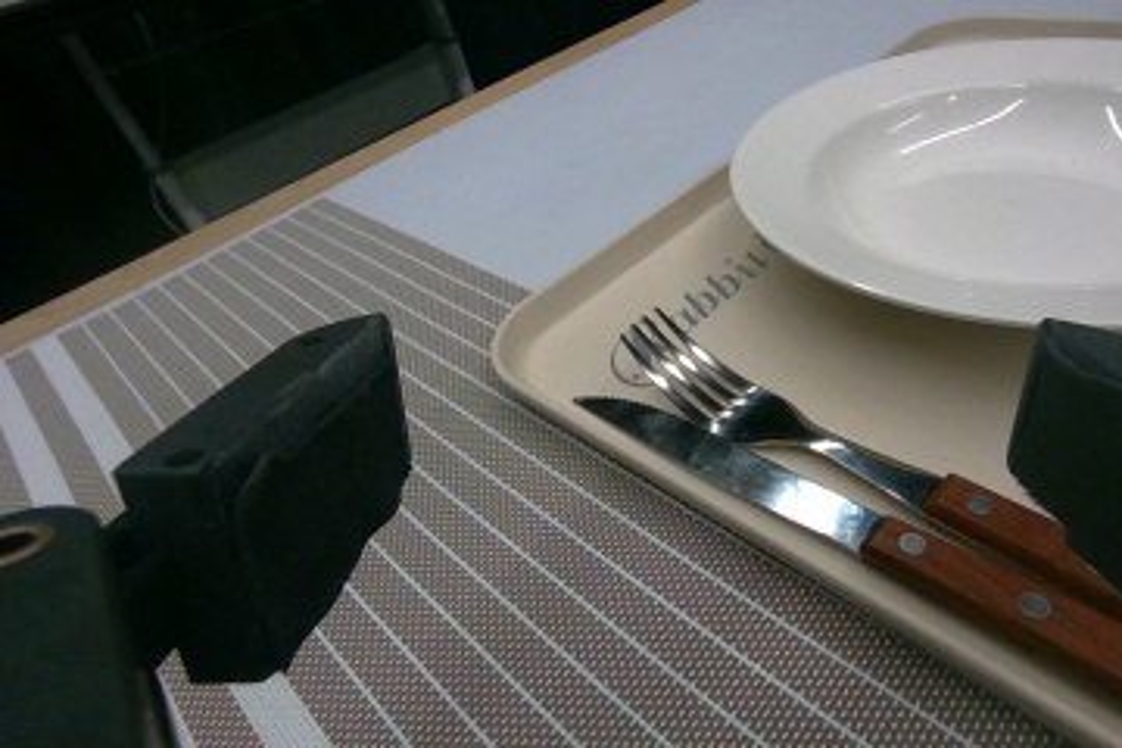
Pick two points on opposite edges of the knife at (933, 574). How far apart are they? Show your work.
Actual size ≈ 1.3 cm
Edges: (923, 594), (949, 544)
Apparent size = √((949 − 923)² + (594 − 544)²) = 56 px
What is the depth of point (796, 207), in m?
0.242
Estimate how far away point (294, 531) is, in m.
0.067
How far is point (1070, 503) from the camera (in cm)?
8.3
